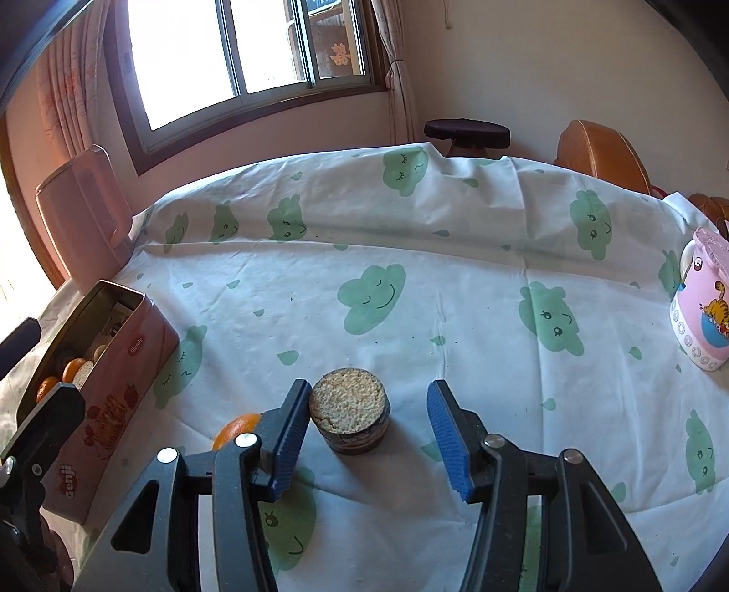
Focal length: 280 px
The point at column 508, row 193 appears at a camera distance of 20 centimeters.
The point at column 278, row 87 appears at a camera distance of 107 centimeters.
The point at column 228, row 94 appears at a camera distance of 92 centimeters.
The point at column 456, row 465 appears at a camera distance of 8 centimeters.
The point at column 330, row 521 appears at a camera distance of 10 centimeters.
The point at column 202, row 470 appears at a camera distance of 6 centimeters.
